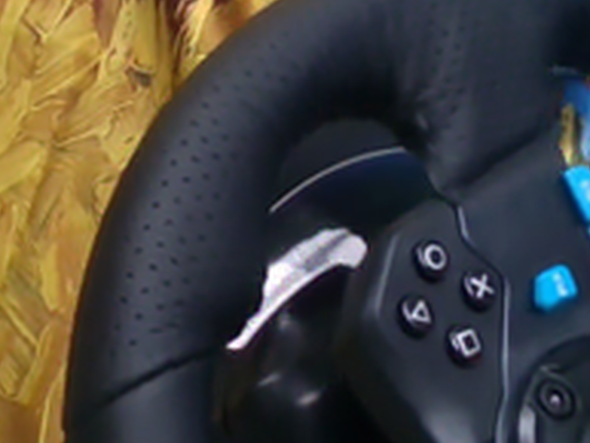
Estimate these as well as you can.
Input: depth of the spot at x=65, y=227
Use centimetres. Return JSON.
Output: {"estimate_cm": 52.3}
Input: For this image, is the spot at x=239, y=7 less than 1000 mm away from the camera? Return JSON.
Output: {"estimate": true}
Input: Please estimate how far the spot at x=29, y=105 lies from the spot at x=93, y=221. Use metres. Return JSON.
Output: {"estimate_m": 0.055}
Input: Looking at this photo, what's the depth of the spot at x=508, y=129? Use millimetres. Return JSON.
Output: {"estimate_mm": 191}
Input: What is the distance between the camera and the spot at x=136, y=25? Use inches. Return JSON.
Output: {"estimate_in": 20.6}
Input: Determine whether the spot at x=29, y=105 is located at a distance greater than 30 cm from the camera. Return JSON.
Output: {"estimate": true}
